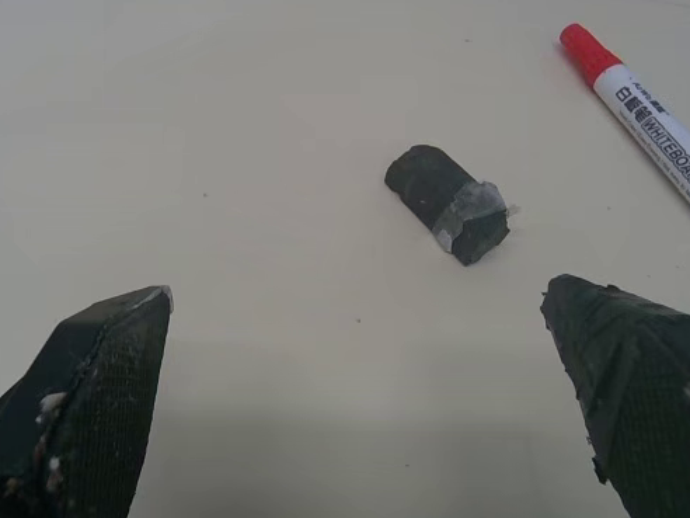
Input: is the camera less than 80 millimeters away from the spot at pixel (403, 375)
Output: No.
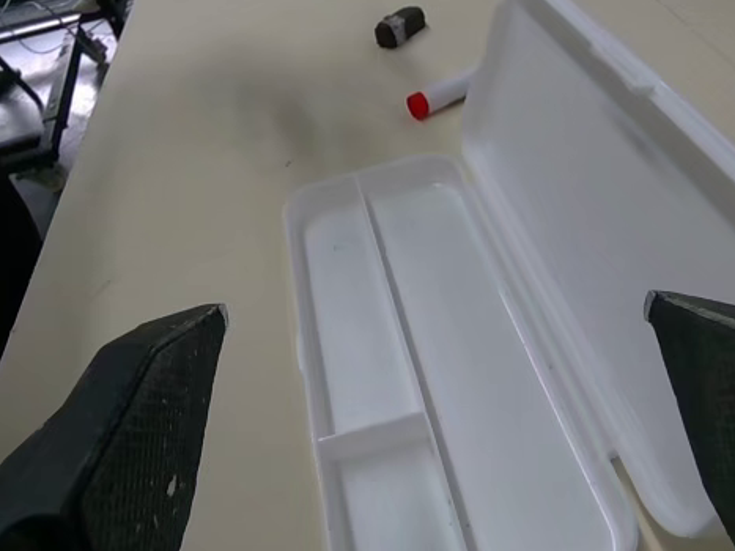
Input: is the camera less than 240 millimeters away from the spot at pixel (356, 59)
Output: No.
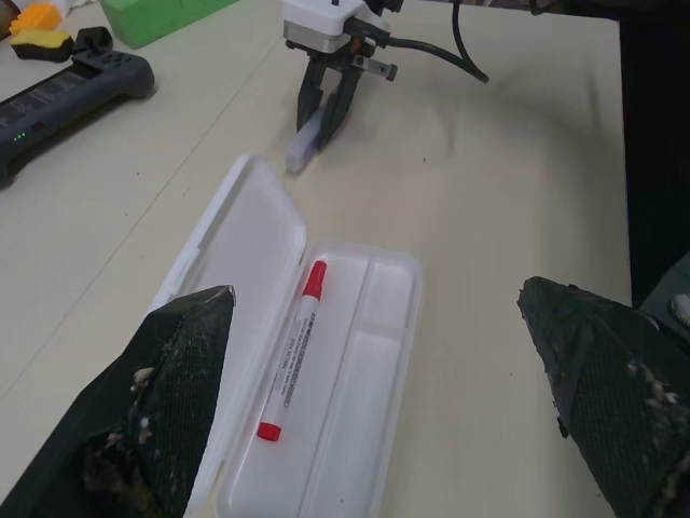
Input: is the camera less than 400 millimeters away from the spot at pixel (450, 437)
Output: Yes.
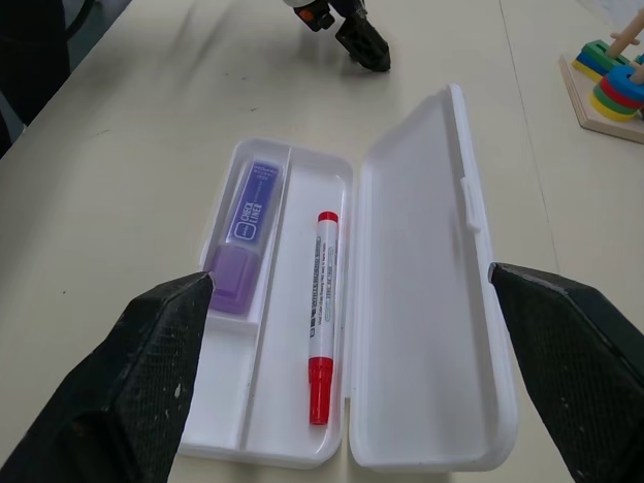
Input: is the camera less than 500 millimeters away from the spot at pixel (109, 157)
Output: Yes.
